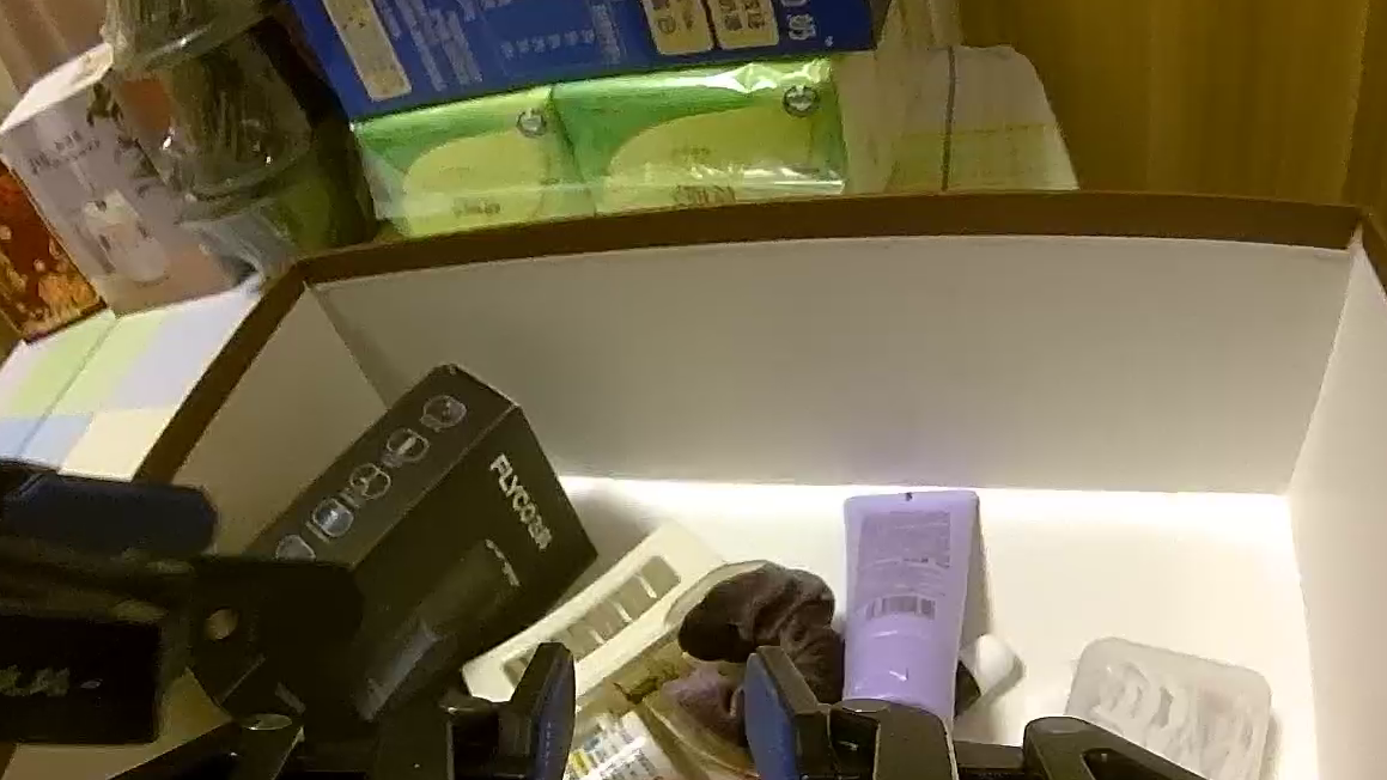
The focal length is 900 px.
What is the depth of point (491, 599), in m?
0.280
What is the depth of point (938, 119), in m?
0.446
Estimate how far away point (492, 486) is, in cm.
26.5
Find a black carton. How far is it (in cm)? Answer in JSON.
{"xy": [451, 518], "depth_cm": 25.7}
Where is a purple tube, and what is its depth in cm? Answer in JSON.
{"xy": [910, 544], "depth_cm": 25.5}
